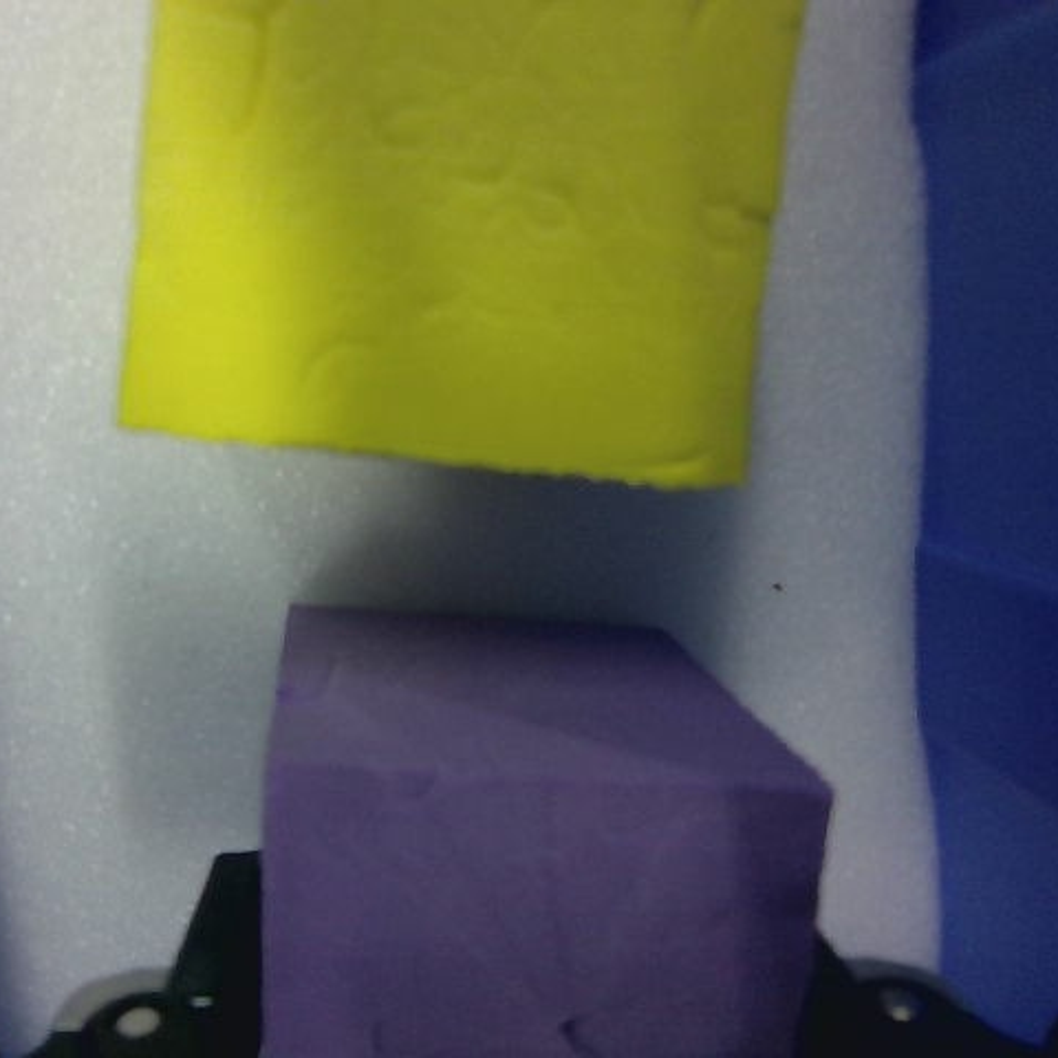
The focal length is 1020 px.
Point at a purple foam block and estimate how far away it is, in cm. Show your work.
Position in the image: (543, 847)
Endpoints: (264, 831), (820, 868)
Span in the image = sqrt((820 - 264)^2 + (868 - 831)^2) = 557 px
Physical span ≈ 5.8 cm
Depth = focal length * physical span / span in the image = 1020 * 5.8 / 557 = 10.6 cm
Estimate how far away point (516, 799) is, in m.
0.103
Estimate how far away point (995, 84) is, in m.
0.134
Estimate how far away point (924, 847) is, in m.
0.173
